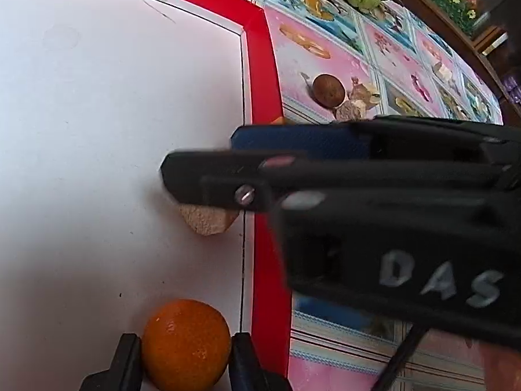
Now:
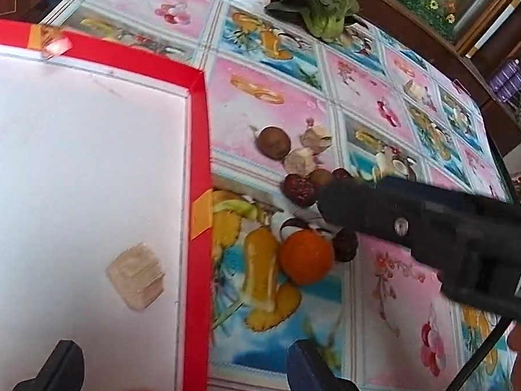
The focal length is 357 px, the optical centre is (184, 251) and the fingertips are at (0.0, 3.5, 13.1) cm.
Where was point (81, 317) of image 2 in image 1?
[134, 239]
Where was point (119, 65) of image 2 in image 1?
out of view
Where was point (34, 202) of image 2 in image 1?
[81, 110]
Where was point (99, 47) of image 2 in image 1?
out of view
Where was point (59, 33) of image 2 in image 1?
out of view
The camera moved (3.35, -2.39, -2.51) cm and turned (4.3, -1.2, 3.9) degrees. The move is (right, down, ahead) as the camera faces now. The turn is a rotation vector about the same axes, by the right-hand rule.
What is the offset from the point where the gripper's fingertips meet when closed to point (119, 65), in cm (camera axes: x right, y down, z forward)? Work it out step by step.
In image 1: out of view, so can't triangulate
Depth by eye ≈ 23.5 cm
Right of the camera ≈ -4.8 cm
Down from the camera ≈ -13.7 cm
From the fingertips = (right, down, depth) - fingertips = (-4.8, -13.7, 23.5) - (0.0, 3.5, 13.1) = (-4.8, -17.2, 10.4) cm
Between the fingers? no
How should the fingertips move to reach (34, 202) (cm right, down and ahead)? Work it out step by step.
In image 1: (81, 110)
Lens distortion: too large to triangulate
Depth by eye ≈ 18.0 cm
Right of the camera ≈ -8.1 cm
Down from the camera ≈ -2.7 cm
From the fingertips = (right, down, depth) - fingertips = (-8.1, -2.7, 18.0) - (0.0, 3.5, 13.1) = (-8.1, -6.2, 4.9) cm
Between the fingers? no
